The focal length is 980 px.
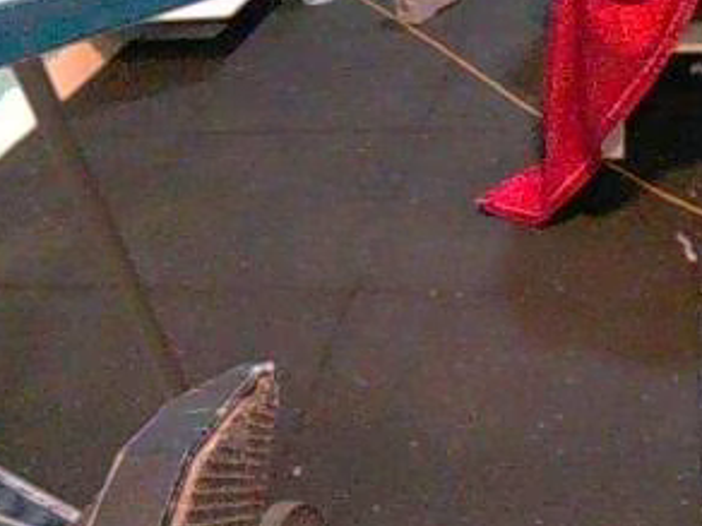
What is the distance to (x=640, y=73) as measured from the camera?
1.168m

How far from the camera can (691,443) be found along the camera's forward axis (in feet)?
3.236

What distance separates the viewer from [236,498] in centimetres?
9.5

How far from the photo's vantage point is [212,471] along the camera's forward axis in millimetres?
90

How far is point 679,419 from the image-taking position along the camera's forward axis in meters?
1.017

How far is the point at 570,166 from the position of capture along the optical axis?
1305 millimetres
